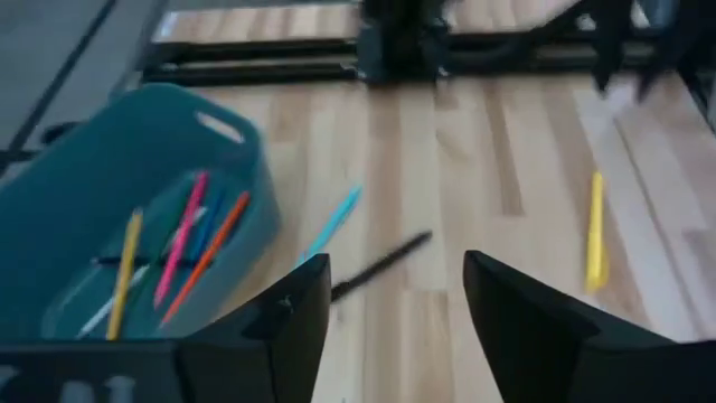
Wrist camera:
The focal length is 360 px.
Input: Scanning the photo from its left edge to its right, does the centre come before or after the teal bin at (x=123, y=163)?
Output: After.
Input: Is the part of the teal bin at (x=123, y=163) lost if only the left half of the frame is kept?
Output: No.
